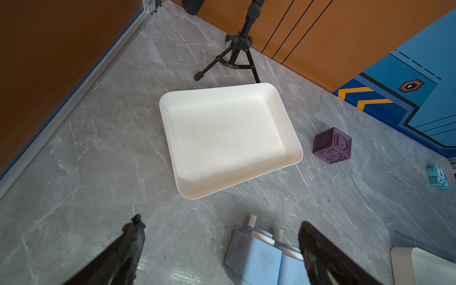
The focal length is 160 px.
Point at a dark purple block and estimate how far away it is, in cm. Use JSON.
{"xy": [331, 145], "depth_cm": 36.5}
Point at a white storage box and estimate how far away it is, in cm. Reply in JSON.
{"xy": [222, 138], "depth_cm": 34.6}
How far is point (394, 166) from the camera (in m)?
0.490
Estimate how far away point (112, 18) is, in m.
0.370
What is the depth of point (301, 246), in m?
0.098
